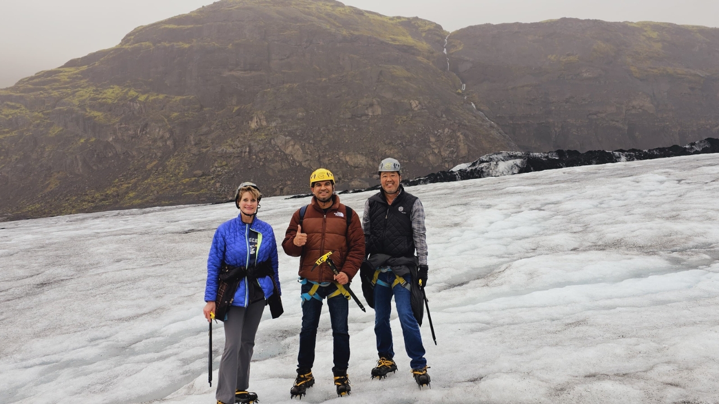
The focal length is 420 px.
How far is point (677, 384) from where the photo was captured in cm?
369

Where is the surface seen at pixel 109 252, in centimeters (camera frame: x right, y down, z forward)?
(-817, 164, 1386)

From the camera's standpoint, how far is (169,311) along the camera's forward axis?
765cm

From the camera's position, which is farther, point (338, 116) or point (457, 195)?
point (338, 116)

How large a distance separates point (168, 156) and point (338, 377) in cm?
7288

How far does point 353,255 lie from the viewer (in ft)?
13.4

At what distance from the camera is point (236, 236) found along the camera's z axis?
12.9ft

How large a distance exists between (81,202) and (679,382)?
70570mm

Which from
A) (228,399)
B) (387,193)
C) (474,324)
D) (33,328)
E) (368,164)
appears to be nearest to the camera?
(228,399)

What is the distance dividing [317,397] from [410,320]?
117cm

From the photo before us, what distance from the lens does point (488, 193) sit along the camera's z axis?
18.8m

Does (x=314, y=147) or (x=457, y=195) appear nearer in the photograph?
(x=457, y=195)

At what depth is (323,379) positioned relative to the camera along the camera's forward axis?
177 inches

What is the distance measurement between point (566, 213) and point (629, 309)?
7533mm

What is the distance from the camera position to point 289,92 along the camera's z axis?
7719cm

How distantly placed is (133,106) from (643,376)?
283 feet

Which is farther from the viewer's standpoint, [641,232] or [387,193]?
[641,232]

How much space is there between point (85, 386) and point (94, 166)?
245 feet

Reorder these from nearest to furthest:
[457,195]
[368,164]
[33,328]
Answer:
1. [33,328]
2. [457,195]
3. [368,164]

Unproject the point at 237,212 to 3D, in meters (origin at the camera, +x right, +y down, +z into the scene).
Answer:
(-6.87, 0.58, 23.88)

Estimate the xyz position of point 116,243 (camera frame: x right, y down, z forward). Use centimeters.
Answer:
(-899, 153, 1570)

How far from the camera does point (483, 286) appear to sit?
748cm

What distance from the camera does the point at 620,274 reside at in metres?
7.23
